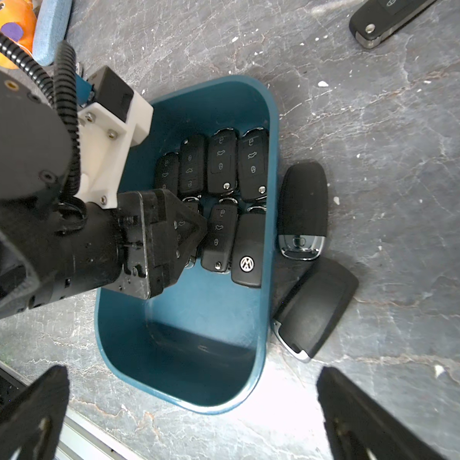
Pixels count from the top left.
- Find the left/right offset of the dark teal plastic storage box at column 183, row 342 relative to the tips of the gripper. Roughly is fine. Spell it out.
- fifteen millimetres left
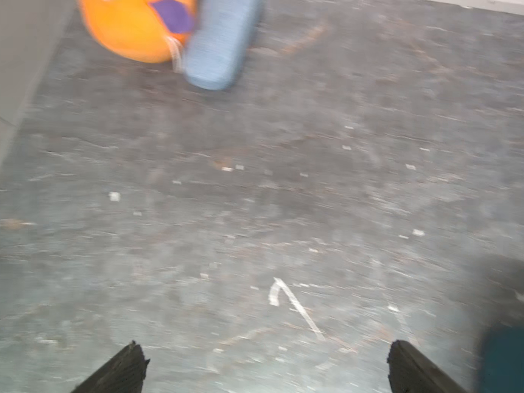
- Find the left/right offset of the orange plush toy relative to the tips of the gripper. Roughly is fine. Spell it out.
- one hundred twenty-six millimetres left
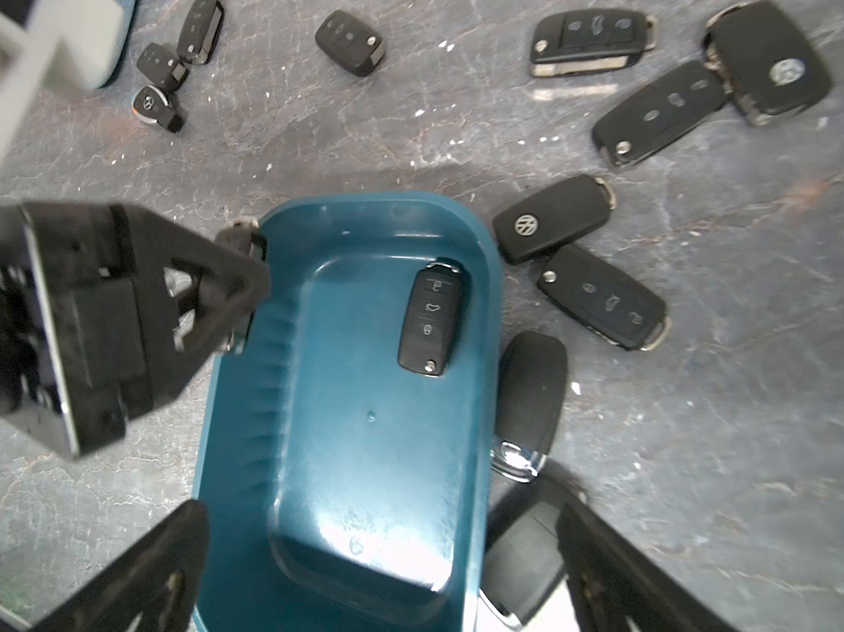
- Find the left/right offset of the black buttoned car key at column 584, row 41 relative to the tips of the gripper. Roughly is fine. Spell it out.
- one hundred eighteen millimetres right
